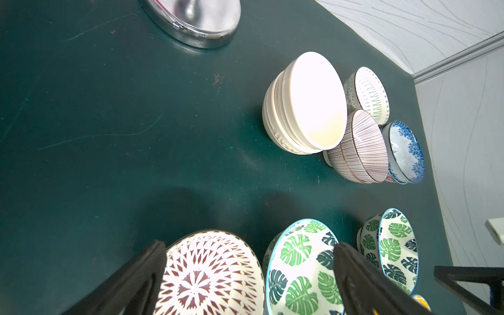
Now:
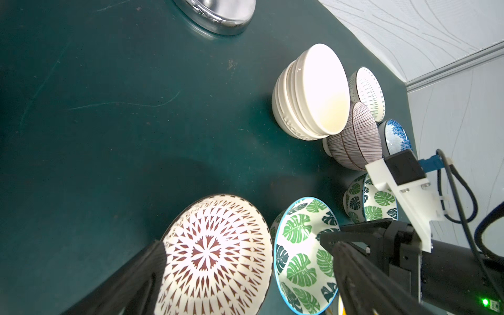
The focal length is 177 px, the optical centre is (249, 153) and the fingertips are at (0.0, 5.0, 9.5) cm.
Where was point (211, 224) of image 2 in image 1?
[198, 257]
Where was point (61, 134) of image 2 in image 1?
[32, 176]
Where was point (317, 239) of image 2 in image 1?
[318, 261]
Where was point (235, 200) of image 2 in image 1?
[220, 234]
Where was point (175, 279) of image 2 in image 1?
out of view
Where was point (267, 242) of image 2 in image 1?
[257, 277]
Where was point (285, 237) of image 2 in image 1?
[283, 260]
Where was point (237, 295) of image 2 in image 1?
out of view
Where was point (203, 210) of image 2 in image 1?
[188, 245]
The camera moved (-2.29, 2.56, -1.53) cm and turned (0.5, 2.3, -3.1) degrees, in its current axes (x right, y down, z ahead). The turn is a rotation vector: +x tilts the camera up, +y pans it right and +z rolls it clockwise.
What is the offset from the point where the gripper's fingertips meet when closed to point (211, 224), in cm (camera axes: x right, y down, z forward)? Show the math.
Same point in image 1: (198, 257)
Lens distortion: small
Without the rotation = (198, 257) rotated by (-0.5, -2.3, 3.1) degrees = (184, 257)
Disparity in y = 257 − 224 = 33 px
Pixels from centre = 257 − 153 = 104 px
Depth = (focal length × move down − pixels from centre × move ahead) ÷ disparity = (177 × 2.56 − 104 × (-1.53)) ÷ 33 = (453.12 − (-159.12)) ÷ 33 = 612.24 ÷ 33 = 18.6 cm
Right of the camera ≈ -4.0 cm
Down from the camera ≈ 6.9 cm
From the fingertips = (right, down, depth) − fingertips = (-4.0, 6.9, 18.6) − (0.0, 5.0, 9.5) = (-4.0, 1.9, 9.1) cm
Between the fingers? no
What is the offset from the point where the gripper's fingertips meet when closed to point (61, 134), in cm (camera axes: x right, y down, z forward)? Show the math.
Same point in image 1: (32, 176)
Lens distortion: small
Without the rotation = (32, 176) rotated by (-0.5, -2.3, 3.1) degrees = (12, 166)
Disparity in x = 12 − 61 = -49 px
Pixels from centre = 12 − 249 = -237 px
Depth = (focal length × move right − pixels from centre × move ahead) ÷ disparity = (177 × (-2.29) − (-237) × (-1.53)) ÷ (-49) = (-405.33 − 362.61) ÷ (-49) = -767.94 ÷ (-49) = 15.7 cm
Right of the camera ≈ -16.8 cm
Down from the camera ≈ -1.6 cm
From the fingertips = (right, down, depth) − fingertips = (-16.8, -1.6, 15.7) − (0.0, 5.0, 9.5) = (-16.8, -6.6, 6.2) cm
Between the fingers? no
